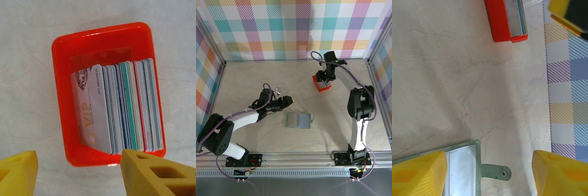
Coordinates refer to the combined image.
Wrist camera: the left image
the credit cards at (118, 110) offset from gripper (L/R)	3.7 cm to the right.
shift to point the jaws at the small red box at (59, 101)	1.8 cm to the left / 0.1 cm up.
